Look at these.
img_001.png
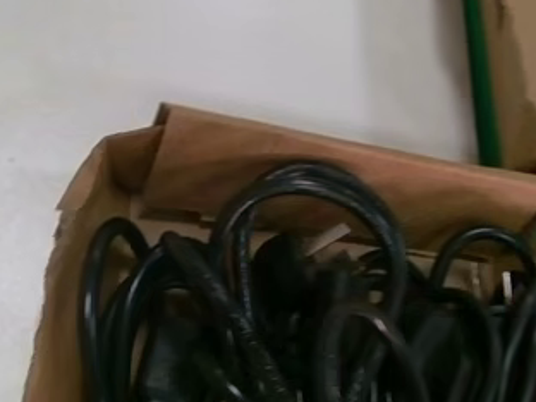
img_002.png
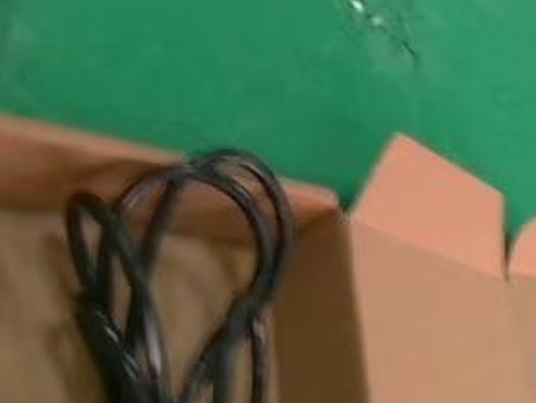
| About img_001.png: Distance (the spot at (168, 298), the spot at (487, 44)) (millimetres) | 217 |
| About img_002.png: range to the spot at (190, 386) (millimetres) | 289 |
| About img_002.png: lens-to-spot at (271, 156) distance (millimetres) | 397 |
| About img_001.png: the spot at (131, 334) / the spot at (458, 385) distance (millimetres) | 122 |
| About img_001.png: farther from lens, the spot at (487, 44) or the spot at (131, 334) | spot at (487, 44) |
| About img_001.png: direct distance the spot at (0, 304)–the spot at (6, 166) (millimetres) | 58 |
